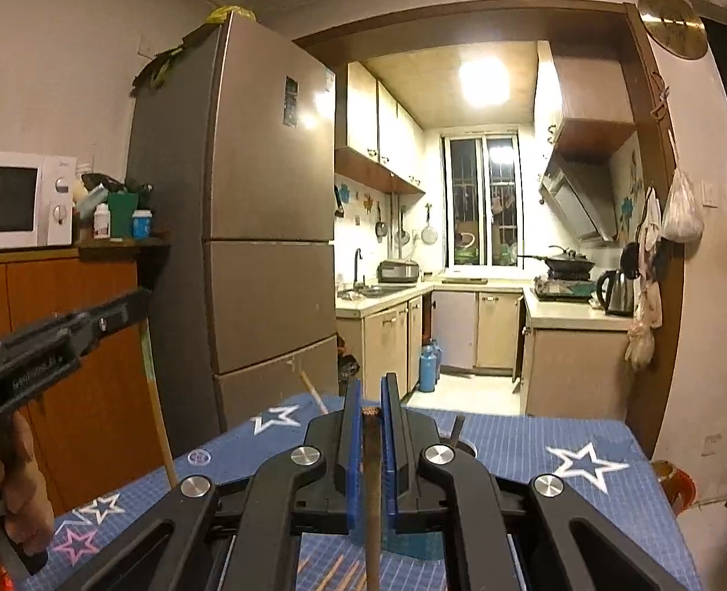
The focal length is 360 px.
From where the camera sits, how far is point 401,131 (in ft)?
8.81

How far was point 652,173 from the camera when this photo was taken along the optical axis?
1.01m

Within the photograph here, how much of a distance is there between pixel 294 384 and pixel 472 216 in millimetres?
2826

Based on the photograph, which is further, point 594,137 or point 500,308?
point 500,308

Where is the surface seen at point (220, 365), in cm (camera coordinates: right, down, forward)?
(-37.2, 18.4, 87.3)

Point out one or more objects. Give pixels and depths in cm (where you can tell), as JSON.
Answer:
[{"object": "darker chopstick", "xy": [371, 523]}, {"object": "teal holder", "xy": [417, 542], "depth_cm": 32.2}]

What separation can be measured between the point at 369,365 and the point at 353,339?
17.7 centimetres

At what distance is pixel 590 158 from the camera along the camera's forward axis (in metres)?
1.71

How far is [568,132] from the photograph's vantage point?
1.40 metres

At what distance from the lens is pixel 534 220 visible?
10.096 ft

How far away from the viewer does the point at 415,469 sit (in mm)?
79

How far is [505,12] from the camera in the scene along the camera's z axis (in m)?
1.05

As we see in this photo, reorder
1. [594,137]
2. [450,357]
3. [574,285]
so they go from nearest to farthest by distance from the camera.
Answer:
1. [594,137]
2. [574,285]
3. [450,357]

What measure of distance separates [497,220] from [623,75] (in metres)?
2.25

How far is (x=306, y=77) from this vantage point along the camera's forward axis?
3.531 feet

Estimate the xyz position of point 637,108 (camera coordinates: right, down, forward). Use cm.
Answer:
(115.9, -79.2, 103.1)

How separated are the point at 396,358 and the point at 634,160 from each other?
5.785 ft

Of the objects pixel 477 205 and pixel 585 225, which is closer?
pixel 585 225
